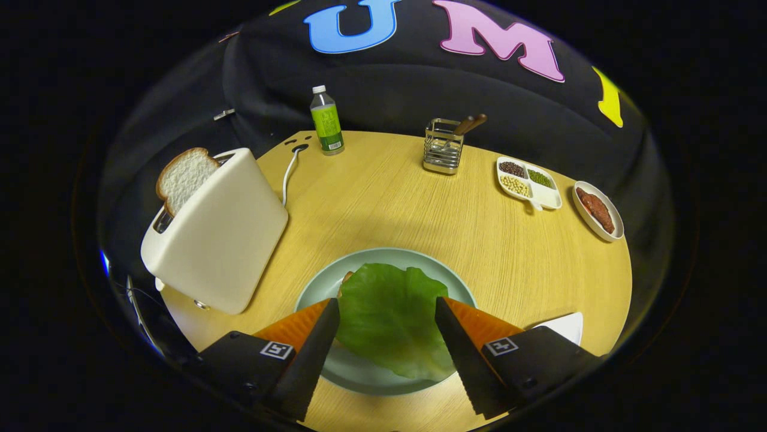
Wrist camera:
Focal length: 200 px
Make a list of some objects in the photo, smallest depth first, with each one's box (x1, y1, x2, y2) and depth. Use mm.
white divided dish: [496, 157, 562, 210], 311 mm
metal wire basket: [423, 118, 464, 175], 346 mm
green bottle: [310, 85, 345, 155], 358 mm

